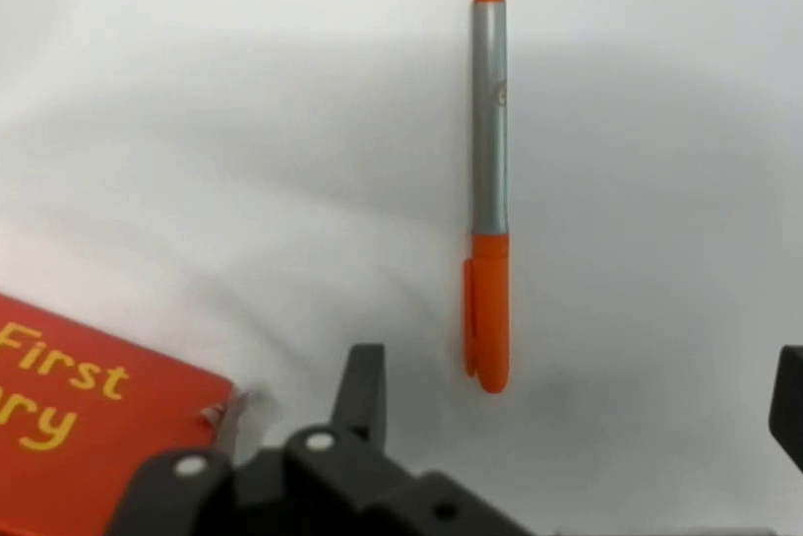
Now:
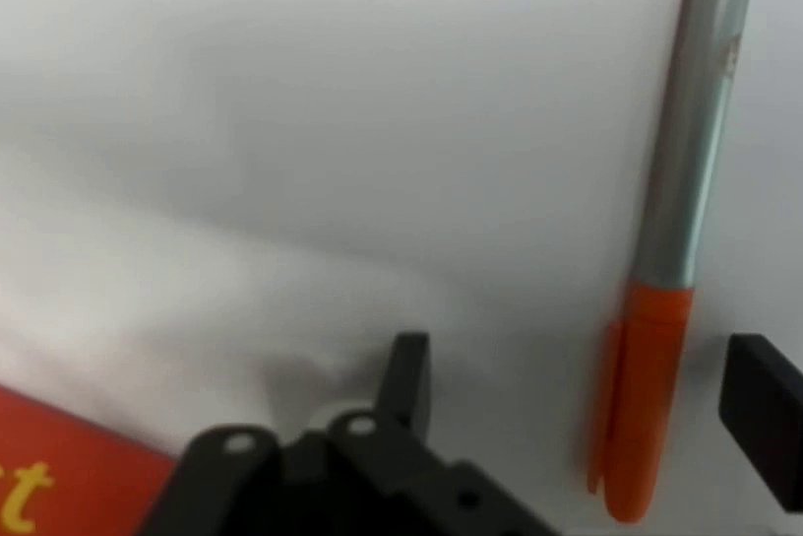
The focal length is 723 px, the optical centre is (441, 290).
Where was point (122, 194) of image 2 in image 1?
[157, 203]
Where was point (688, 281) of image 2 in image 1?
[502, 228]
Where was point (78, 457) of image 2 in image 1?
[143, 365]
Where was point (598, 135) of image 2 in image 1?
[435, 145]
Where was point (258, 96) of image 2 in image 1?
[230, 140]
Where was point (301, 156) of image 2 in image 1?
[259, 172]
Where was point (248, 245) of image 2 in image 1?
[234, 228]
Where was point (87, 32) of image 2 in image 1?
[131, 113]
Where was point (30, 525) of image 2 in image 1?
[120, 396]
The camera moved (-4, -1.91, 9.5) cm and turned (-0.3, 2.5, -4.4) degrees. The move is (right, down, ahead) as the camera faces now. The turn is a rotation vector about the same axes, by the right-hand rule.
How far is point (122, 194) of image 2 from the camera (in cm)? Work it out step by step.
Same point in image 1: (157, 203)
Lens distortion: small
Corrected for the turn = (157, 203) rotated by (0.3, -2.5, 4.4) degrees = (128, 174)
Disparity in y = 174 - 194 = -20 px
Pixels from centre = 174 - 290 = -116 px
Depth = (focal length * move down - pixels from centre * move ahead) / disparity = (723 * (-1.91) - (-116) * 9.5) / (-20) = (-1380.93 - (-1102)) / (-20) = -278.93 / (-20) = 13.9 cm
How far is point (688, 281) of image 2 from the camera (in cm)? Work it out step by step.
Same point in image 1: (502, 228)
Lens distortion: small
Corrected for the turn = (502, 228) rotated by (0.3, -2.5, 4.4) degrees = (475, 228)
Disparity in x = 475 - 688 = -213 px
Pixels from centre = 475 - 441 = 34 px
Depth = (focal length * move right - pixels from centre * move ahead) / disparity = (723 * (-4) - 34 * 9.5) / (-213) = (-2892 - 323) / (-213) = -3215 / (-213) = 15.1 cm
